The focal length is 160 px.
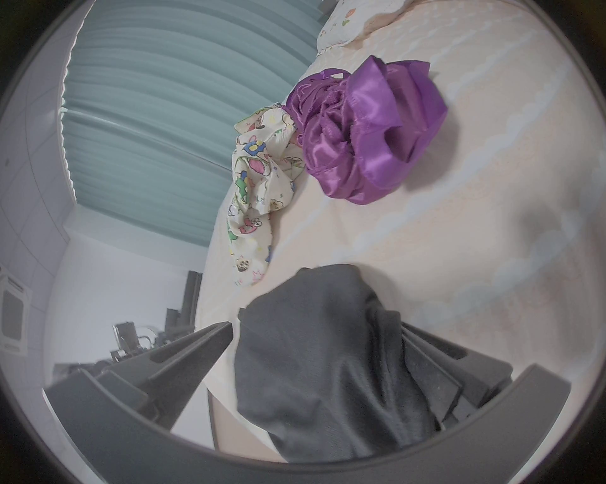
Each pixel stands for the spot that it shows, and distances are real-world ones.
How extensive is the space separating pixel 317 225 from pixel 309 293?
10.1cm

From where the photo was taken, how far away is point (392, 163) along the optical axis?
0.082m

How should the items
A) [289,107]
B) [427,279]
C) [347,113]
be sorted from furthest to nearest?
[289,107], [347,113], [427,279]

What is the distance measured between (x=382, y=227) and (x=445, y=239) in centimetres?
5.3

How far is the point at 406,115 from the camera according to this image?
101 mm

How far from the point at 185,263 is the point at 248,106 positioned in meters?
2.352

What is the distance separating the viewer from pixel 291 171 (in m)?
0.297

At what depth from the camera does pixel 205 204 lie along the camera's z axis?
6.135 feet

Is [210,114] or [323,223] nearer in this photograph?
[323,223]

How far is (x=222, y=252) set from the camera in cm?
68.4

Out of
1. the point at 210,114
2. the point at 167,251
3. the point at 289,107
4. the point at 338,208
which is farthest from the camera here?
the point at 167,251

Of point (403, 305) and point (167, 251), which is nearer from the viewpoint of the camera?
point (403, 305)

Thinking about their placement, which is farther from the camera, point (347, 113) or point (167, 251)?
point (167, 251)

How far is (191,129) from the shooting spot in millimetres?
1121

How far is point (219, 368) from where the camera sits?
1.216 ft

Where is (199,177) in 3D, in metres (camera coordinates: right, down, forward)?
(-1.127, -0.718, 1.544)

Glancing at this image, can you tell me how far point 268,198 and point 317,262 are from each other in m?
0.129

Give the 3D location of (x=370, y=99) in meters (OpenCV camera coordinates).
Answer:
(0.055, -0.115, 0.099)

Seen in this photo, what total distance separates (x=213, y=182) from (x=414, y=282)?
200.5 centimetres

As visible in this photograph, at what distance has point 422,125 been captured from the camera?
0.311ft

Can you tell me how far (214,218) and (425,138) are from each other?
7.881 ft

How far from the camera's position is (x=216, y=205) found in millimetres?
1918

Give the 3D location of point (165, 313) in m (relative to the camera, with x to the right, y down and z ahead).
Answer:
(-2.052, 1.063, 1.882)
